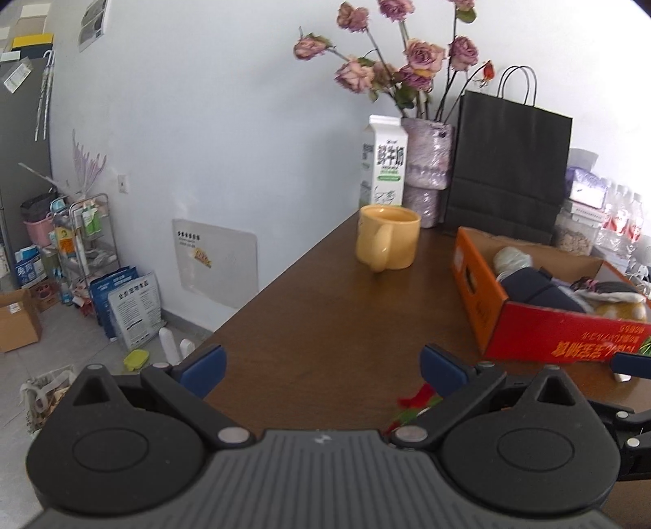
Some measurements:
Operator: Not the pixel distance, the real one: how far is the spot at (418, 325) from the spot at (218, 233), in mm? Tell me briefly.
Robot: A string stretched from the spot at (418, 325) to the spot at (218, 233) would measure 879 mm.
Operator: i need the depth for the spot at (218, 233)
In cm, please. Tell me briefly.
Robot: The spot at (218, 233) lies at roughly 103.7 cm from the camera.
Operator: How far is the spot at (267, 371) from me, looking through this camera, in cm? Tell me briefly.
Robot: From the lens, the spot at (267, 371) is about 25.7 cm away.
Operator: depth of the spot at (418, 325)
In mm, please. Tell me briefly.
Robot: Looking through the camera, the spot at (418, 325) is about 329 mm away.
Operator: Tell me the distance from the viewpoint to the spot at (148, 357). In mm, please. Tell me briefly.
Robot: The camera is separated from the spot at (148, 357) by 1165 mm.
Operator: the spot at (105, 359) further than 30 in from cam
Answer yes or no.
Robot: Yes
